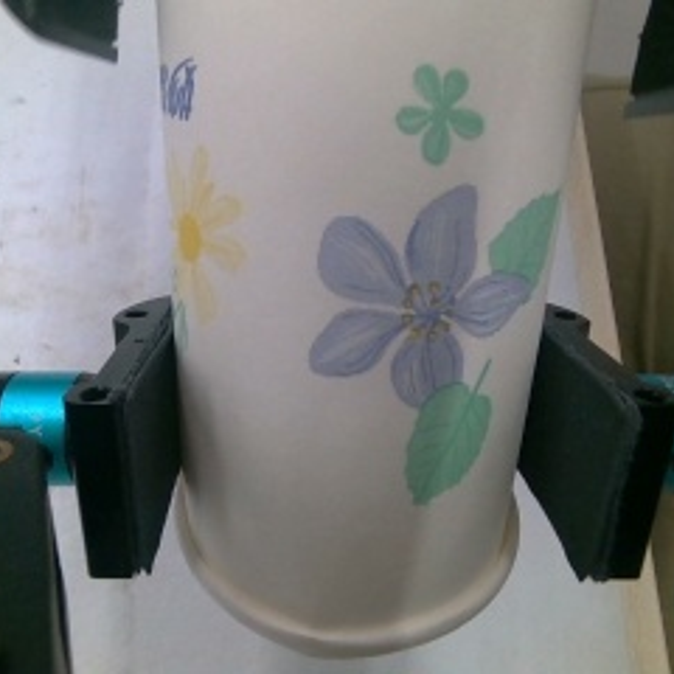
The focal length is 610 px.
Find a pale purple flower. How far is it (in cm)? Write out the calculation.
Pixel: (428, 301)
Edges: (310, 353), (476, 254)
Apparent size = √((476 - 310)² + (353 - 254)²) = 193 px
True size ≈ 2.2 cm
Depth = focal length × true size / apparent size = 610 × 2.2 / 193 = 7.0 cm
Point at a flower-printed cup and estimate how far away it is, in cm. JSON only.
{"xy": [369, 119], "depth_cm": 6.2}
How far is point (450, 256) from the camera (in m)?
0.068
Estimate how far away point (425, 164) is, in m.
0.064
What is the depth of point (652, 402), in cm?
7.0
